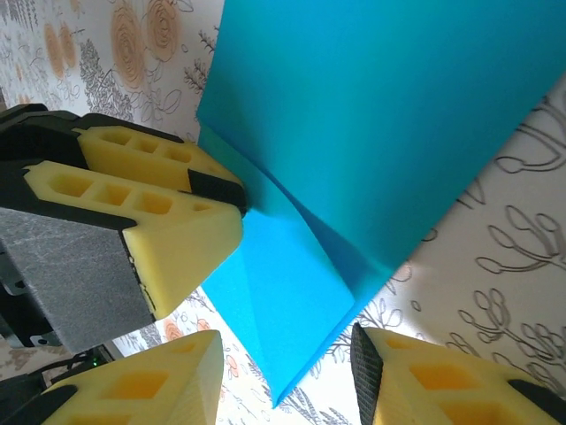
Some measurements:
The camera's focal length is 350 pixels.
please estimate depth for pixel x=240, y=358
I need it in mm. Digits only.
181

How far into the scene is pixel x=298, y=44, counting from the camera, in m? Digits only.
0.099

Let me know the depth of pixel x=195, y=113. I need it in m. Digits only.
0.149

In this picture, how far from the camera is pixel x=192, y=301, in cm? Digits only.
20.7

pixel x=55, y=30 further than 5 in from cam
Yes.

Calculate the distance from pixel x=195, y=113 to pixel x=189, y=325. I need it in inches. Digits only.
5.4

